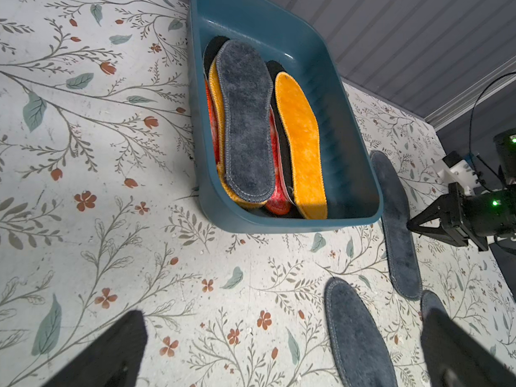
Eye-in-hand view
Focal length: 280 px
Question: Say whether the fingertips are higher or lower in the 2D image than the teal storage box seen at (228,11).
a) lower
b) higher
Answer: a

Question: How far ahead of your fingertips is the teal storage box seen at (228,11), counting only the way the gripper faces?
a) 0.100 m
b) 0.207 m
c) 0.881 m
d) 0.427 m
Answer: d

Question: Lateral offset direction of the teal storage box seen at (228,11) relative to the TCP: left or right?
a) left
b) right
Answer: a

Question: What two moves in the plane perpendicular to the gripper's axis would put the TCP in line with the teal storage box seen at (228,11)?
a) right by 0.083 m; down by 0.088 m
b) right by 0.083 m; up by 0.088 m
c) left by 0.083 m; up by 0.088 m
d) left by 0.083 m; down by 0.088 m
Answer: c

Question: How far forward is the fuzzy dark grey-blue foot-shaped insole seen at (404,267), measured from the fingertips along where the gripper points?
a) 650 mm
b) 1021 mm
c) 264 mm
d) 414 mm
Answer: c

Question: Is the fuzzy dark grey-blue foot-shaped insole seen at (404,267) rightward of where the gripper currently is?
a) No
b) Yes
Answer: b

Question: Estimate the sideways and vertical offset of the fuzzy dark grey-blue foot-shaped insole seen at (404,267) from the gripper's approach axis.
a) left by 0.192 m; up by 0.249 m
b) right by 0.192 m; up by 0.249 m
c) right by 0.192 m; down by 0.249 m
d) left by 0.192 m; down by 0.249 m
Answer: c

